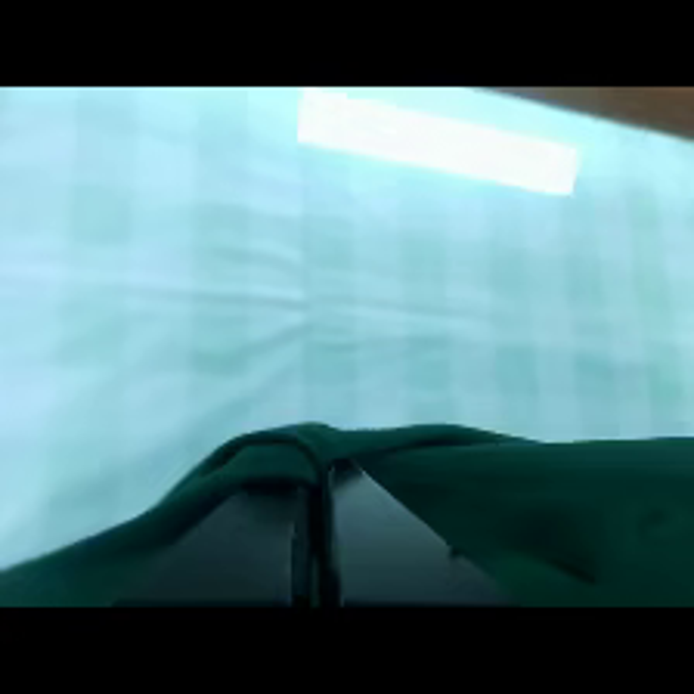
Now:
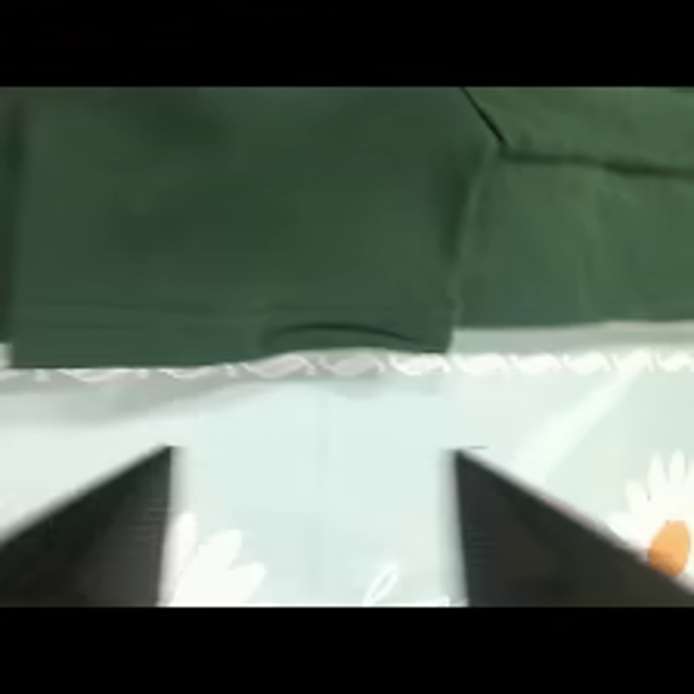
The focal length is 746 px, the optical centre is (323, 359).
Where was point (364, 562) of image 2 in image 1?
out of view
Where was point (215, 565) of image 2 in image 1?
out of view
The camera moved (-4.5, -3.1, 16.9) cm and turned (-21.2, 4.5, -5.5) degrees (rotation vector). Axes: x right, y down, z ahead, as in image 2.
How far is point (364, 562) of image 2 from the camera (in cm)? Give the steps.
Same point in image 1: out of view, so can't triangulate
Estimated depth ~ 33.3 cm
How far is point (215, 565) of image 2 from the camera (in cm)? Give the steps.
Same point in image 1: out of view, so can't triangulate
Estimated depth ~ 29.8 cm
